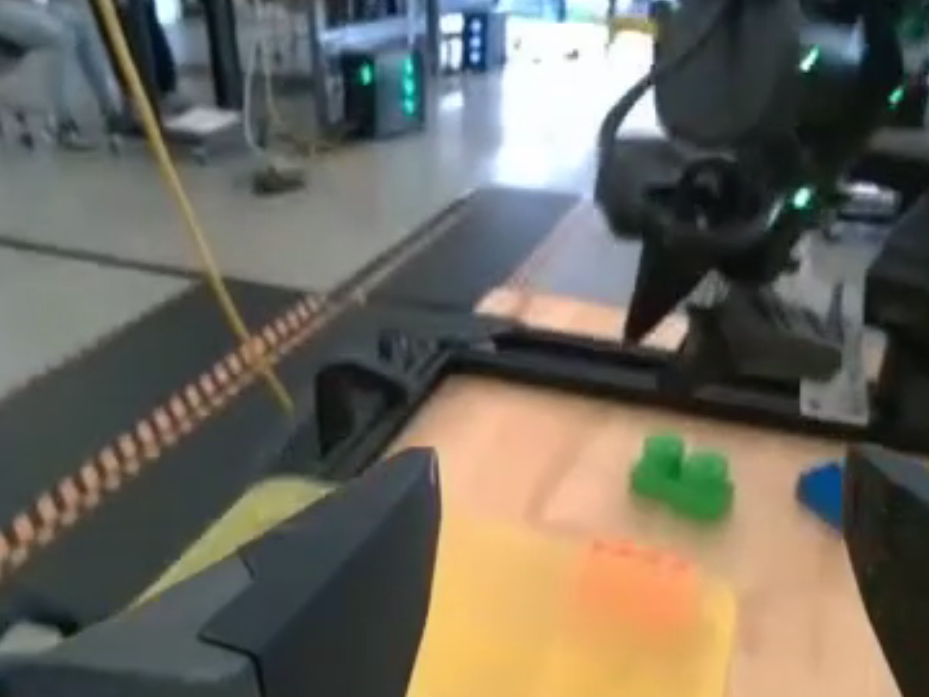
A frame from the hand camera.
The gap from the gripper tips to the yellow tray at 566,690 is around 33.6 cm.
